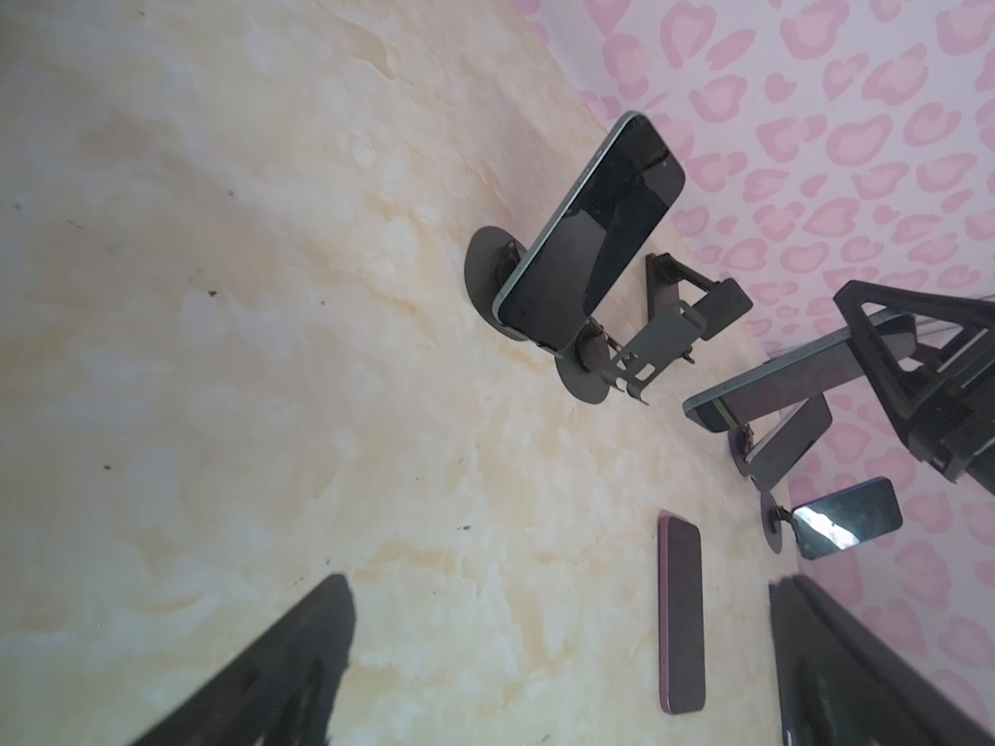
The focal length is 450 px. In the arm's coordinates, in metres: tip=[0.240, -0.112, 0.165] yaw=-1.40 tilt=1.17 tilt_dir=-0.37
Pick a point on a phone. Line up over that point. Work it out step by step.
Phone: at (757, 389)
Spot straight below the gripper: (257, 590)
Gap right in the picture ≈ 0.223 m
Gap up in the picture ≈ 0.109 m
Picture right, in the arm's axes = (cos(yaw), sin(yaw)) = (cos(-1.40), sin(-1.40)) = (0.170, -0.985)
Picture up, in the arm's axes = (-sin(yaw), cos(yaw)) = (0.985, 0.170)
Move = gap right · picture right + gap up · picture up = 0.223 · (0.170, -0.985) + 0.109 · (0.985, 0.170) = (0.145, -0.201) m
Goal = tip + move = (0.240, -0.112) + (0.145, -0.201) = (0.385, -0.313) m
Distance to move = √(0.145² + (-0.201)²) = 0.248 m
Lined up already (within 0.02 m)? 0.248 ≥ 0.02, so no
